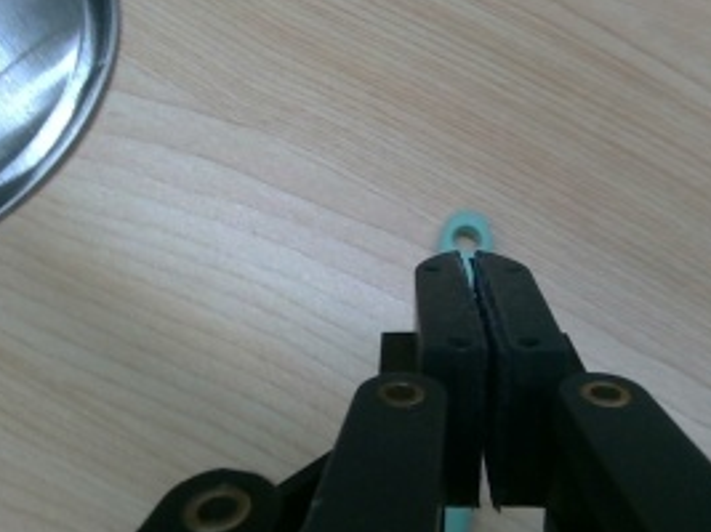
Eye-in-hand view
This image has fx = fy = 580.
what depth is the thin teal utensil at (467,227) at 0.161 m.
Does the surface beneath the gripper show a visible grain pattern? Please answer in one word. Yes
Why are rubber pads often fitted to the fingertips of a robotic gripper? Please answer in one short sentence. They increase friction so that objects are less likely to slip.
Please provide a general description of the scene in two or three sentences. A robotic gripper extends from the lower edge of the photo over a light, wood-grained surface, with its two fingers close together. A thin teal object with a hole at its end lies at the gripper's fingertips. Part of a shiny, round metal object is visible in the upper left corner.
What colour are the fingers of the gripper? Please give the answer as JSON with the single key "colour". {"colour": "black"}
